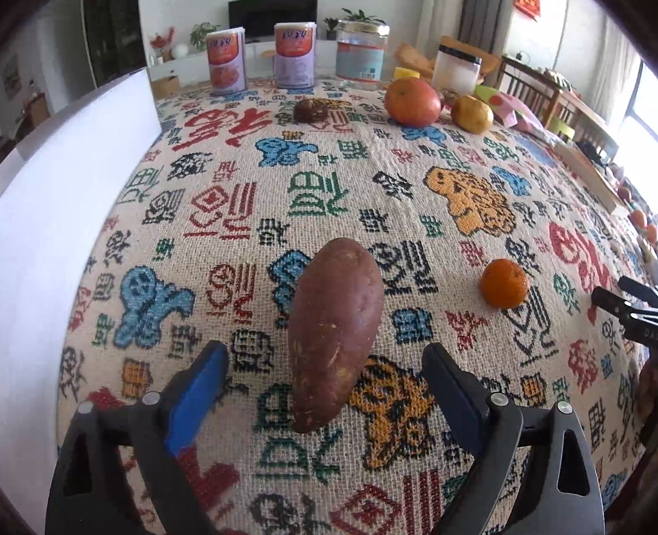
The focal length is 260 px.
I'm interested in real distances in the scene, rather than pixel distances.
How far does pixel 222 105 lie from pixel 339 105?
17.2 cm

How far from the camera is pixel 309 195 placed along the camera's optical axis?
18.8cm

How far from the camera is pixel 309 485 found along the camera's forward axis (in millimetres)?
85

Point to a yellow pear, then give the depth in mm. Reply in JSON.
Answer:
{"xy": [471, 114], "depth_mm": 278}

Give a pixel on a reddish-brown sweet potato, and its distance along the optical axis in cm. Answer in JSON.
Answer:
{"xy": [335, 330], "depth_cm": 8.9}

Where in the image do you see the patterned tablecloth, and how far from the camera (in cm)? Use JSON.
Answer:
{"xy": [327, 182], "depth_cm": 19.9}

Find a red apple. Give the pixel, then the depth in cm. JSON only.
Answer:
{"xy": [412, 101], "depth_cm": 23.9}

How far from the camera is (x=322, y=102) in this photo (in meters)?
0.261

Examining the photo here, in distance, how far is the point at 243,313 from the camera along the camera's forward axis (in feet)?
0.432

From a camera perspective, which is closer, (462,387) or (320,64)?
(462,387)

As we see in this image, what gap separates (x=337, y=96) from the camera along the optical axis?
33.3cm

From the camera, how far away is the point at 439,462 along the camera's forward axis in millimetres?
90

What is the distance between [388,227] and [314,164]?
91 millimetres

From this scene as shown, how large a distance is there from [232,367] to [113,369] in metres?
0.077

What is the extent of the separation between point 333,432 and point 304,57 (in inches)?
17.53

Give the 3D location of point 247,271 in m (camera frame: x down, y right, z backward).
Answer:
(0.002, -0.047, -0.147)

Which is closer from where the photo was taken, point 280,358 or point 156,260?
point 280,358

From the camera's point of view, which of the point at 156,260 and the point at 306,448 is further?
the point at 156,260

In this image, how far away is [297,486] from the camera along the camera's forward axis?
0.084 m

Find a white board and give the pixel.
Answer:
(52, 203)

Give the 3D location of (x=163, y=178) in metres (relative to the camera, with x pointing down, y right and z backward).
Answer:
(-0.084, -0.155, -0.199)

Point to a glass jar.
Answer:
(363, 51)

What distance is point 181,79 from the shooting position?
185.7 cm
